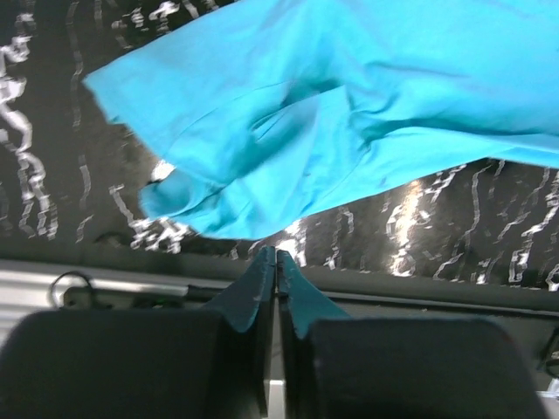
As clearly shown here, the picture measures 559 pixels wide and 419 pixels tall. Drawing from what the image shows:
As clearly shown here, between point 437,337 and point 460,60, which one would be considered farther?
point 460,60

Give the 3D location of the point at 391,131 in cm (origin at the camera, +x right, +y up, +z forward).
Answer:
(10.5, 7.7, 32.3)

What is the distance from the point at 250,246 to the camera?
1.209 feet

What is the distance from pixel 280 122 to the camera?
293mm

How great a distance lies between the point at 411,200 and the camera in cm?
36.9

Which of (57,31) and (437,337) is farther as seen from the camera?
(57,31)

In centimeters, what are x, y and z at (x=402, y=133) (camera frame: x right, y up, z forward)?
(11.5, 7.5, 32.1)

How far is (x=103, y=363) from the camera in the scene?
3.1 cm

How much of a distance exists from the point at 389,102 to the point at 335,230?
0.463ft

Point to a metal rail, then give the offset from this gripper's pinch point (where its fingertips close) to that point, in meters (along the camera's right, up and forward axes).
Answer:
[113,284], offset (-0.177, -0.057, 0.214)

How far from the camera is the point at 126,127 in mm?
314

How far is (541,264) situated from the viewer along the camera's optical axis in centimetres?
41.8

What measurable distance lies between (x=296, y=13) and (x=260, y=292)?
266mm

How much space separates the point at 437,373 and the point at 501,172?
413 millimetres

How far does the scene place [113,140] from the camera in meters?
0.32

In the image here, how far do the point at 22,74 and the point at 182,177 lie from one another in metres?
0.16

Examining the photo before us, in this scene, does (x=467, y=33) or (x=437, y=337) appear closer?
(x=437, y=337)

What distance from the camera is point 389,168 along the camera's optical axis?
0.34 m
